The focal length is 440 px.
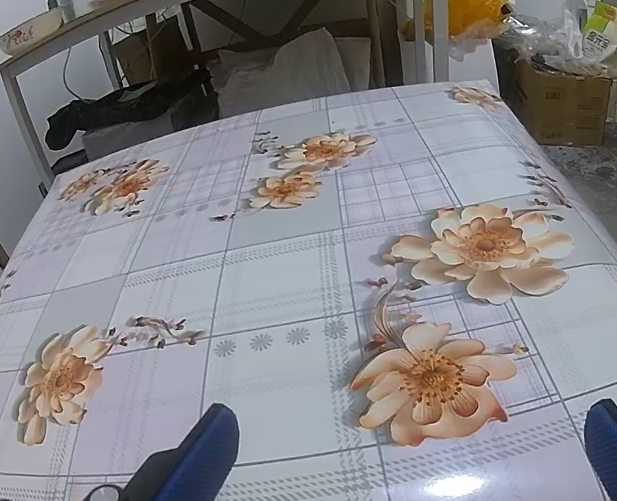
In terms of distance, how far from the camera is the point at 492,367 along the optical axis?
0.219 m

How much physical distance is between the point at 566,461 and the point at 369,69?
141.4cm

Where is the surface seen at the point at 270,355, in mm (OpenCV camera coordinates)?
(-25, 64, 264)

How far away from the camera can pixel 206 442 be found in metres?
0.092

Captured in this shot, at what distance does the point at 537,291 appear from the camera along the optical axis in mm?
253

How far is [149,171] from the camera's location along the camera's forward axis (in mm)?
566

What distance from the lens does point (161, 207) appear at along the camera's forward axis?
0.465m

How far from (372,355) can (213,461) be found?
0.165m

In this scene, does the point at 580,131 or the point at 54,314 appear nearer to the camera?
the point at 54,314

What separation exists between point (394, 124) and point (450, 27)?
52.20 inches

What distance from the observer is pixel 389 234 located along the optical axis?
334 mm

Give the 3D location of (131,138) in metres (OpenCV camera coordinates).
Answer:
(-0.508, -0.311, 1.121)

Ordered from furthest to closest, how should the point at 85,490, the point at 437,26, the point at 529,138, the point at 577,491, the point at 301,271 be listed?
the point at 437,26 → the point at 529,138 → the point at 301,271 → the point at 85,490 → the point at 577,491

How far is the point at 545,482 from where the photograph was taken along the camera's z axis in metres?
0.159

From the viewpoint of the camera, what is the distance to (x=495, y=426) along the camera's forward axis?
0.623 ft

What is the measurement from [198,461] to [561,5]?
239.9 centimetres

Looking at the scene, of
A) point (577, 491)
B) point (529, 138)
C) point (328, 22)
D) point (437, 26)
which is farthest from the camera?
point (328, 22)

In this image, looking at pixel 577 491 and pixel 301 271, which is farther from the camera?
pixel 301 271

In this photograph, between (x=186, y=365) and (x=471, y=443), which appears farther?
(x=186, y=365)

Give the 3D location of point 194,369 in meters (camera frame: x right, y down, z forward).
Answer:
(-0.077, 0.074, 0.270)

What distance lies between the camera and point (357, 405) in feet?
0.726

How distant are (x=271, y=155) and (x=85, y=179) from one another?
1.118 ft

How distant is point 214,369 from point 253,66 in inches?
50.07
